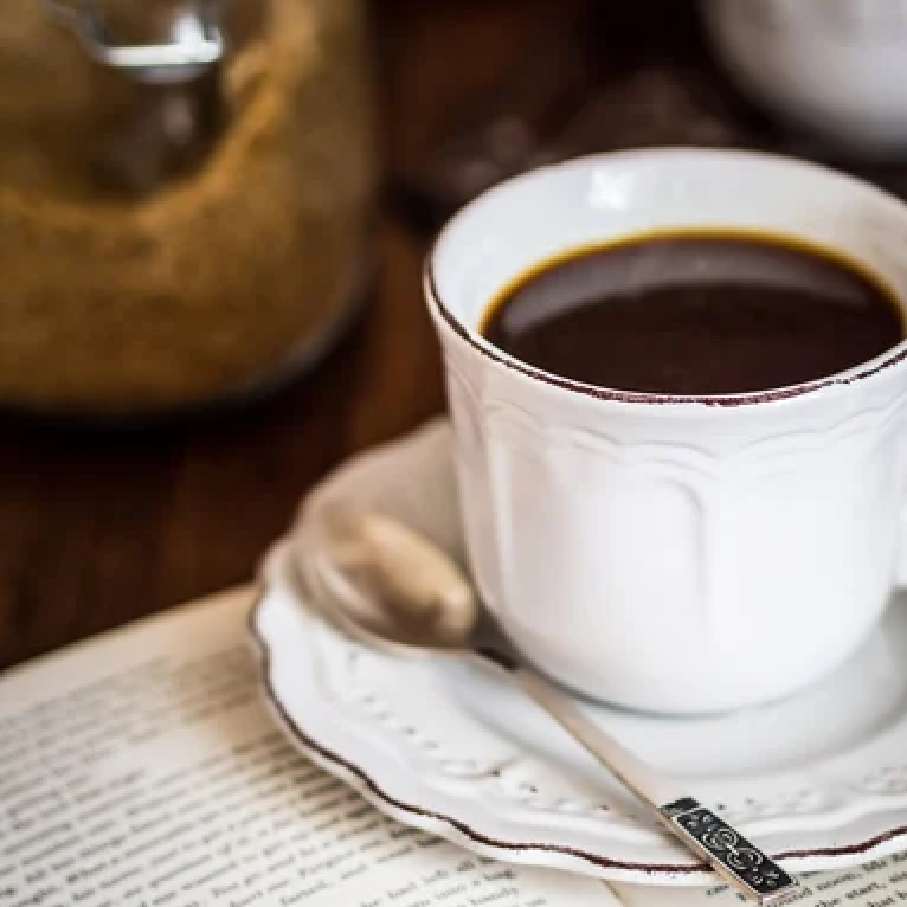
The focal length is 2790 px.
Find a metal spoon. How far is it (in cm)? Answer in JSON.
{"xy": [448, 624], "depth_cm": 49.2}
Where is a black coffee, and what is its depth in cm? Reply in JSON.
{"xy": [697, 318], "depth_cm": 47.1}
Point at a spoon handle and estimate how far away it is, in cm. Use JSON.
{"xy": [666, 799], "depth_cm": 44.5}
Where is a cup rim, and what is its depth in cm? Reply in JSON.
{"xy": [687, 401], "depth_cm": 42.9}
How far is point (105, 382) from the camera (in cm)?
57.0
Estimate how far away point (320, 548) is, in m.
0.507
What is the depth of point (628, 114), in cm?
64.1
